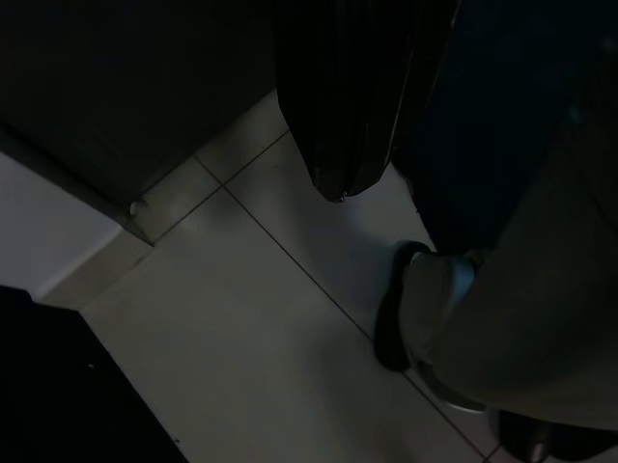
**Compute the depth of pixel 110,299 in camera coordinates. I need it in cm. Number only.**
57.9

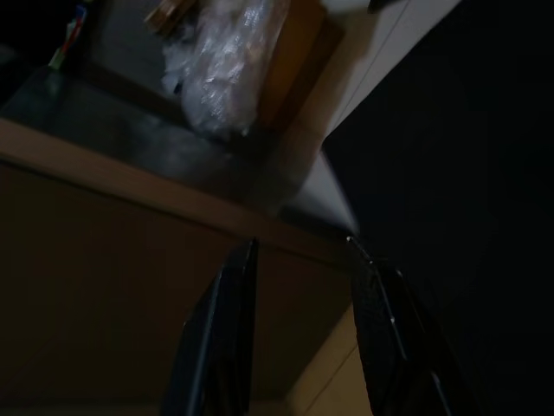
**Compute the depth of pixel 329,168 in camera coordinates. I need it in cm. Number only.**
115.8

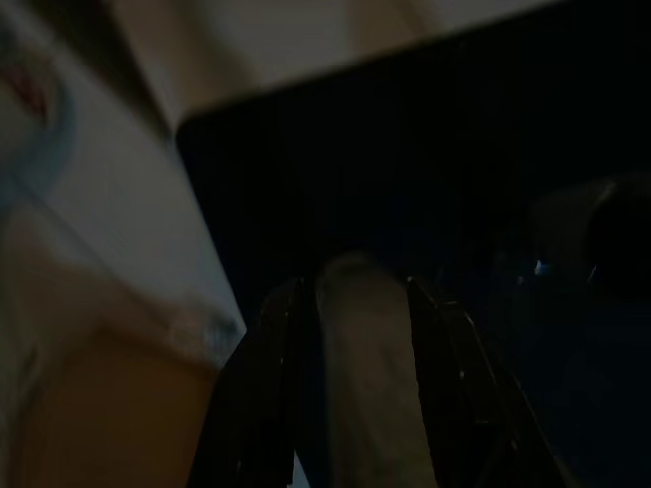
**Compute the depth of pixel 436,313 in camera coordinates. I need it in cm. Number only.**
8.4

